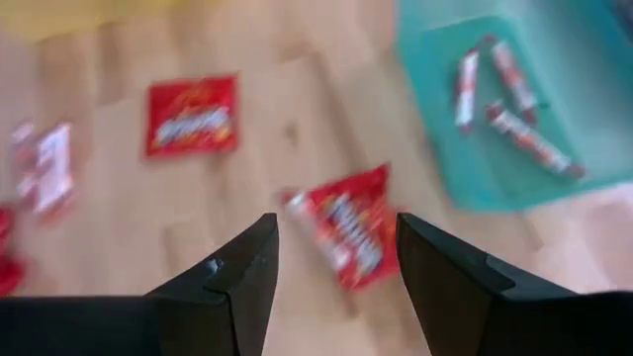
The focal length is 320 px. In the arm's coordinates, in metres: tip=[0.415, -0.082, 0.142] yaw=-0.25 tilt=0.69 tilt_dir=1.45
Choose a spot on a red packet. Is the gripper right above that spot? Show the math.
Red packet: at (344, 235)
Where the gripper would land: (348, 259)
Error right in the picture ≈ -0.003 m
Error up in the picture ≈ 0.018 m
Picture right, in the arm's axes = (cos(yaw), sin(yaw)) = (cos(-0.25), sin(-0.25)) = (0.969, -0.247)
Picture up, in the arm's axes = (-sin(yaw), cos(yaw)) = (0.247, 0.969)
Move = error right · picture right + error up · picture up = -0.003 · (0.969, -0.247) + 0.018 · (0.247, 0.969) = (0.002, 0.018) m
Target = tip + move = (0.415, -0.082) + (0.002, 0.018) = (0.417, -0.064) m
Distance to move = √(0.002² + 0.018²) = 0.018 m
Lined up (within 0.02 m)? 0.018 < 0.02, so yes
